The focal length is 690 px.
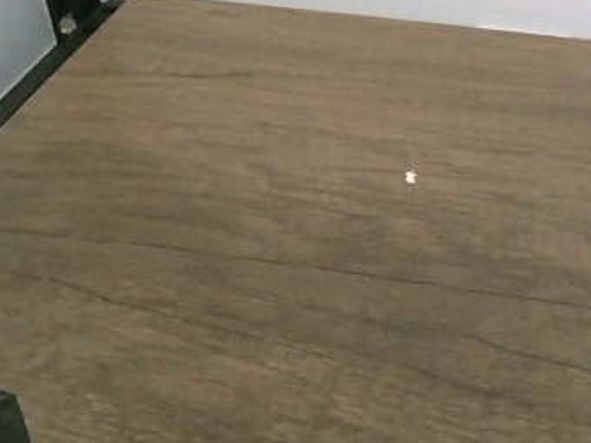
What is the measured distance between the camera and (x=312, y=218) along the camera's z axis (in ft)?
1.026

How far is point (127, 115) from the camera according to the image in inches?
14.97

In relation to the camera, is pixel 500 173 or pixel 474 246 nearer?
pixel 474 246

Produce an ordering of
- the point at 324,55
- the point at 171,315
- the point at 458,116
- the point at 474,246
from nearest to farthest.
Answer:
1. the point at 171,315
2. the point at 474,246
3. the point at 458,116
4. the point at 324,55

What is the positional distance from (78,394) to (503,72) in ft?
0.959

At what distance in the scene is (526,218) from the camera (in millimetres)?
306

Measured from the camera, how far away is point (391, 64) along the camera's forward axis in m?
0.414

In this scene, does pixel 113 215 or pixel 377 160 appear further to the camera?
pixel 377 160

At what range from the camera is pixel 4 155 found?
1.165 feet

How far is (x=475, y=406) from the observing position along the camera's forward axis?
0.781 feet

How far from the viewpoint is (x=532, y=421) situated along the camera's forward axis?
0.764 ft

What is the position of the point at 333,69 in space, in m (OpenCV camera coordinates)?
(0.023, -0.092, 0.410)

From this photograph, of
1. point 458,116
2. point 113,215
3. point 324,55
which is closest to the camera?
point 113,215

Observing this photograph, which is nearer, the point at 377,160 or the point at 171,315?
the point at 171,315

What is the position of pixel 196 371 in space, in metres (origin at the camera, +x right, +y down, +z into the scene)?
(-0.035, 0.054, 0.254)

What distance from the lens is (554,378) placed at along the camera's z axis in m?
0.244

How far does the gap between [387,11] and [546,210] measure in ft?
0.755

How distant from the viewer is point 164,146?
14.03 inches

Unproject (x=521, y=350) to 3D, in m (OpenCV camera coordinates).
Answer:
(0.084, 0.048, 0.254)

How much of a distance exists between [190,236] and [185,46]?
6.92 inches

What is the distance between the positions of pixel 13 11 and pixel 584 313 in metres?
0.418

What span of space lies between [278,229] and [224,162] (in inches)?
2.27

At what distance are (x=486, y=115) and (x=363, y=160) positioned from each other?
80 mm
